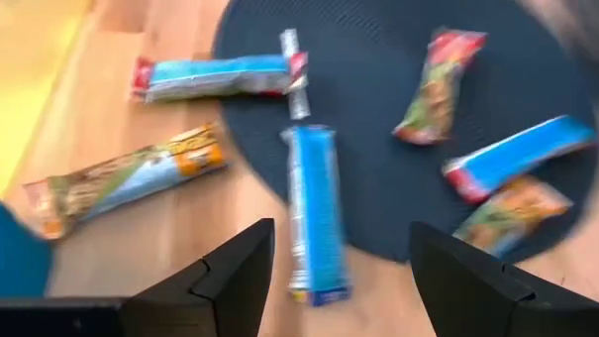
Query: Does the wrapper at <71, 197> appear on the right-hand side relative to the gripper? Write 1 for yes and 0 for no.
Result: 0
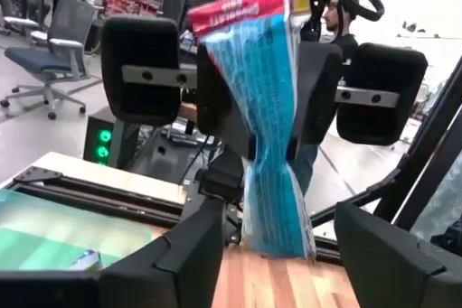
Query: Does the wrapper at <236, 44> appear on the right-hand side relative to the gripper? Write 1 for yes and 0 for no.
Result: 0
